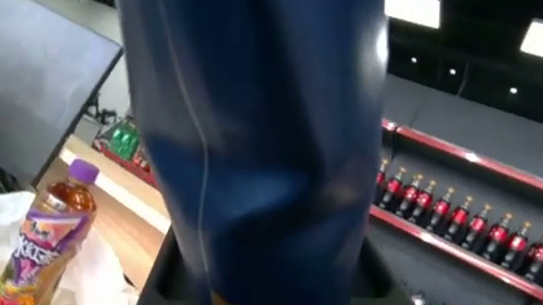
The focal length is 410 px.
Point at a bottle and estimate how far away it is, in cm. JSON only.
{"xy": [57, 225], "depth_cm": 41.8}
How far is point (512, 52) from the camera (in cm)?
287.6
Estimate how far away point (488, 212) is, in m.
1.884
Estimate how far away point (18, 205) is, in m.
0.507
